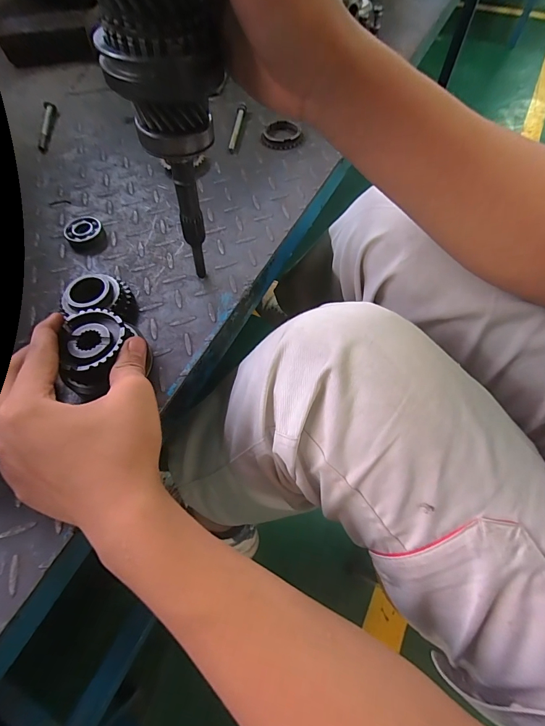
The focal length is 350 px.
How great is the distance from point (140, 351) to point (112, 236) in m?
0.19

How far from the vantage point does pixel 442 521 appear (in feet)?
0.73

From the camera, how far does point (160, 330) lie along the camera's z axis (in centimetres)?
32.1

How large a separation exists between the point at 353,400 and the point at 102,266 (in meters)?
0.30

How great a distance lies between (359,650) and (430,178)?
292 mm

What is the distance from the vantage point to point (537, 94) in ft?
5.95

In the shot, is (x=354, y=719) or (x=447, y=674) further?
(x=447, y=674)

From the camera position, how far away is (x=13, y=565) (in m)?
0.23

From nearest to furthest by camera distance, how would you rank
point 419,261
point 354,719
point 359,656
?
point 354,719
point 359,656
point 419,261

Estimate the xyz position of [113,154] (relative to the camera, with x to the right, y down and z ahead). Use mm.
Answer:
(-212, -278, 463)

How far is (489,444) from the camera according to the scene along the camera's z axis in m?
0.23

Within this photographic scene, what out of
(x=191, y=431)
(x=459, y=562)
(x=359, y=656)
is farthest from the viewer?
(x=191, y=431)

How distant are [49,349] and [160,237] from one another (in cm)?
19.7

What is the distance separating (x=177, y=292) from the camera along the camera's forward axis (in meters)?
0.34

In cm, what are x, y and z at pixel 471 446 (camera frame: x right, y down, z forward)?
(12.8, 5.4, 22.2)

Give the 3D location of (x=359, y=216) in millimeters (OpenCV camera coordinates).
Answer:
(85, -141, 336)

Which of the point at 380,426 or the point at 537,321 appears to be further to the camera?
the point at 537,321

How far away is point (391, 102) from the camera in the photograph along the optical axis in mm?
204

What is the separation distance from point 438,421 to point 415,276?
13.7 centimetres

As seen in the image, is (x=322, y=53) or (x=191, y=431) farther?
(x=191, y=431)

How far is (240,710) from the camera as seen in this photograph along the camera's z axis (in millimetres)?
182

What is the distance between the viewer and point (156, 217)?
15.78 inches

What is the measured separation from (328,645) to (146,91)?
0.33m
